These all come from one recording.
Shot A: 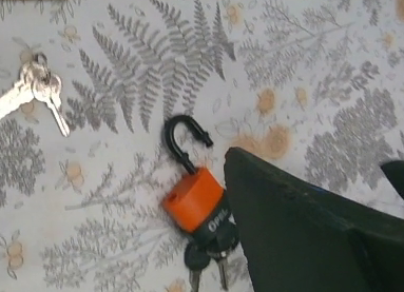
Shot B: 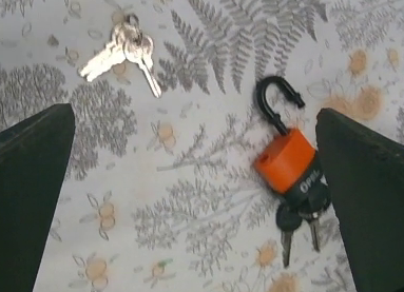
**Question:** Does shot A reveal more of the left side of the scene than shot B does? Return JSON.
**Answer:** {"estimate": "no"}

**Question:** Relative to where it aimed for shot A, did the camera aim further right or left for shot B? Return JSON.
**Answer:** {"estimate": "left"}

